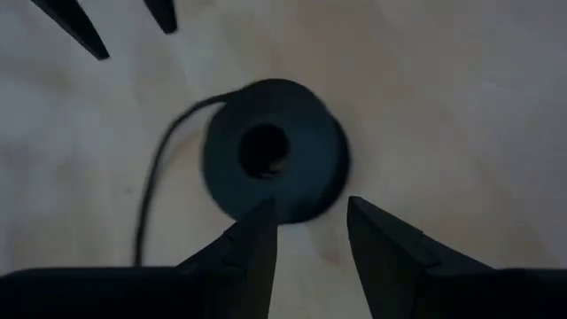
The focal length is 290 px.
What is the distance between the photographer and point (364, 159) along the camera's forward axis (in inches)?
5.67

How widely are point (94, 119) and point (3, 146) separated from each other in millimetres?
126

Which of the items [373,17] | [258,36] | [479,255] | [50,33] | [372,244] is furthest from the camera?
[50,33]

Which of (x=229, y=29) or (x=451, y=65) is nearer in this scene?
(x=451, y=65)

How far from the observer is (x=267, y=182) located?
128 mm

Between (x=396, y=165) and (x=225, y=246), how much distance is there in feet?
0.32

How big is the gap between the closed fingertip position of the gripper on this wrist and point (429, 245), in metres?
0.05

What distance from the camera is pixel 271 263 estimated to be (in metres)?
0.09

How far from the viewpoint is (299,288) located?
0.14 meters

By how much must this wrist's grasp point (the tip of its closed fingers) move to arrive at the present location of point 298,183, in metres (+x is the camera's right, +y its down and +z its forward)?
(-0.005, -0.009, 0.015)

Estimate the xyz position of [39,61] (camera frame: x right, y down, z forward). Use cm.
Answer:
(-24.1, -9.7, 28.0)

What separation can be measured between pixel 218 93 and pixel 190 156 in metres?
0.04

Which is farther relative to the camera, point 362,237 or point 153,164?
point 153,164

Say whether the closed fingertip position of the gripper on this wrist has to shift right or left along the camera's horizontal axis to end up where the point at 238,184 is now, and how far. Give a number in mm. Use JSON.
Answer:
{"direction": "left", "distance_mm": 32}

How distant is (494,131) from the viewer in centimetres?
12.5

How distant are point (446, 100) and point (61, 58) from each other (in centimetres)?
32.0

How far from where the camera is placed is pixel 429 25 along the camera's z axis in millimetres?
144

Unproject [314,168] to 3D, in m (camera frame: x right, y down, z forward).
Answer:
(0.012, 0.003, 0.123)

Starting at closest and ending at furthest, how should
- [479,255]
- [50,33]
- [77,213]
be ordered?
[479,255], [77,213], [50,33]

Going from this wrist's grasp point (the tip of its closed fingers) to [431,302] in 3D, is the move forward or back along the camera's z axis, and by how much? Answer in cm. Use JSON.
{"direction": "back", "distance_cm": 5.3}

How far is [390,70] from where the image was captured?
0.482 ft

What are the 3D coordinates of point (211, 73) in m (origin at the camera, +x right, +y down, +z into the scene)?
(-0.050, -0.058, 0.192)

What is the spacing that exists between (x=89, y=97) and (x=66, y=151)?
49mm

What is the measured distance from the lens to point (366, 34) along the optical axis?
156 millimetres

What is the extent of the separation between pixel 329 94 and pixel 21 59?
1.086 ft

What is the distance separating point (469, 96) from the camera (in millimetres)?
131

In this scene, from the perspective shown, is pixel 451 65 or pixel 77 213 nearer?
pixel 451 65
